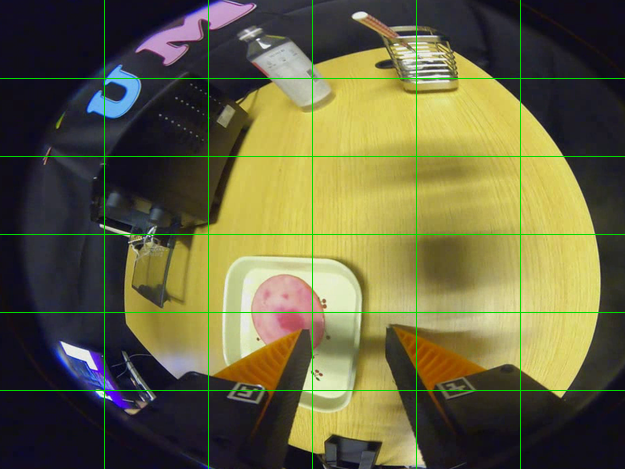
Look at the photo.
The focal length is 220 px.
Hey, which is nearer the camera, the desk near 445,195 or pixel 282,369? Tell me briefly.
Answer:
Pixel 282,369 is the nearer one.
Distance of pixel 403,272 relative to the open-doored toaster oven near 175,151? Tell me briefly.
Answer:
Somewhere around 312 mm.
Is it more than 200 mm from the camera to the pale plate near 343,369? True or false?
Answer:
False.
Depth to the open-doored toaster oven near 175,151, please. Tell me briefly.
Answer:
Roughly 234 mm.
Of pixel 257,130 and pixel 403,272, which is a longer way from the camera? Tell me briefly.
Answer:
My answer is pixel 257,130.
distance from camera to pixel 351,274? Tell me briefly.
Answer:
About 166 mm from the camera.
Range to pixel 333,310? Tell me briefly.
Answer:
Estimated at 174 mm.
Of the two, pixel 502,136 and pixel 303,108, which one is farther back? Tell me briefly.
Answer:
Probably pixel 303,108.
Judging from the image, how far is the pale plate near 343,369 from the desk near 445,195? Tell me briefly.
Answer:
About 187 mm, straight-line.
